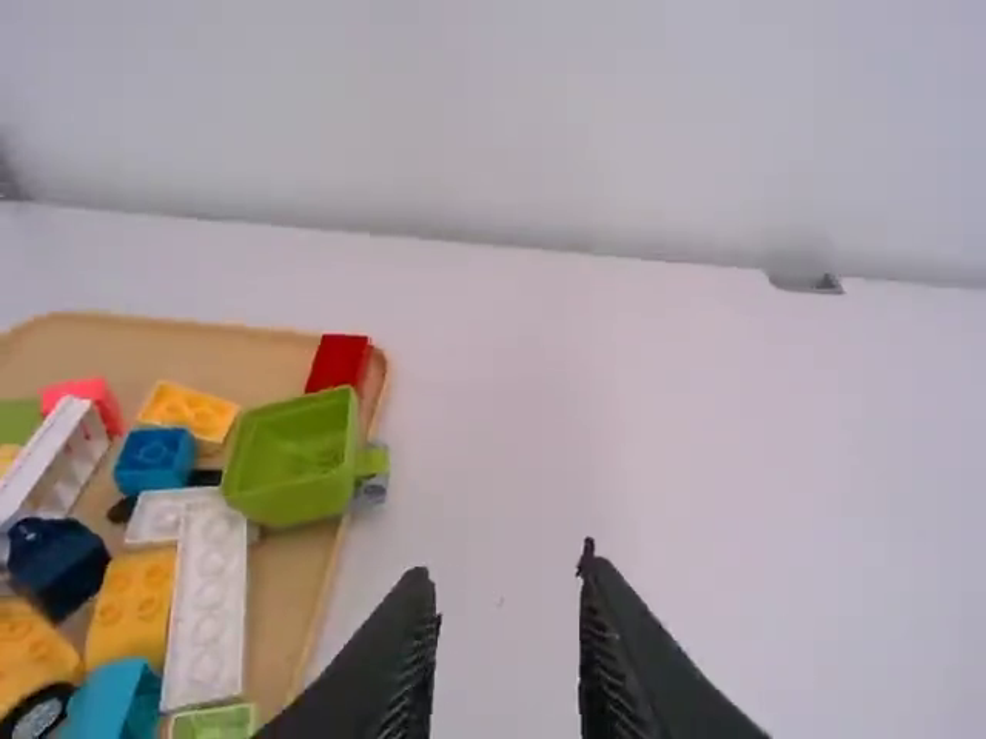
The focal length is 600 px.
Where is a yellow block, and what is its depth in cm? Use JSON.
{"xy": [130, 608], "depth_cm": 27.0}
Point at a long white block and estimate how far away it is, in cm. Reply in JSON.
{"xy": [207, 616], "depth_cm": 27.1}
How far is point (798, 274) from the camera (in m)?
0.58
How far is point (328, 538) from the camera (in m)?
0.32
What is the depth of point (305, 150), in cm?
53.5
